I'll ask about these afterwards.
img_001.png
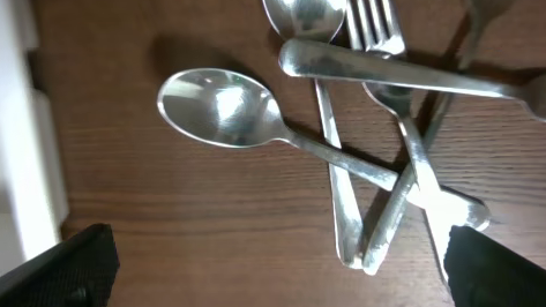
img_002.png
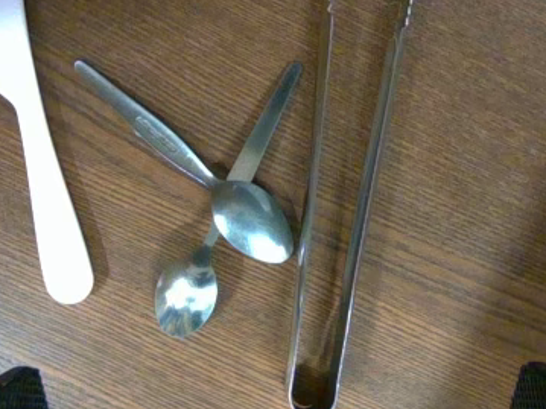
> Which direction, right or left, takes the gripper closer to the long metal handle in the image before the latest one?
right
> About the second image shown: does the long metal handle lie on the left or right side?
left
